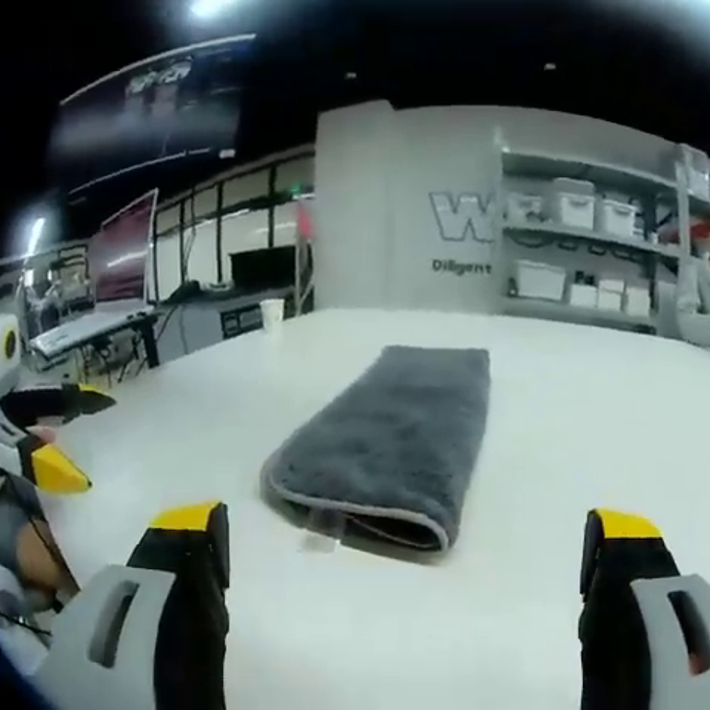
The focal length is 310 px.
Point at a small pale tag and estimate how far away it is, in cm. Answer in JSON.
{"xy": [318, 542], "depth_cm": 19.0}
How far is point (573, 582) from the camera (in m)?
0.143
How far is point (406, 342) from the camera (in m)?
0.716
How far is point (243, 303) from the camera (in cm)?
217.0
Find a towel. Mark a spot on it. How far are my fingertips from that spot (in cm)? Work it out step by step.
Where the fingertips would meet: at (423, 497), depth ≈ 12.8 cm
Towel: at (388, 429), depth ≈ 29.0 cm
Forward = object depth - fingertip depth = 29.0 - 12.8 = 16.2 cm
Right of the fingertips ≈ -2.0 cm
Down from the fingertips ≈ 0.1 cm
Distance = √(forward² + right² + down²) = √(16.2² + (-2.0)² + 0.1²) = 16.3 cm
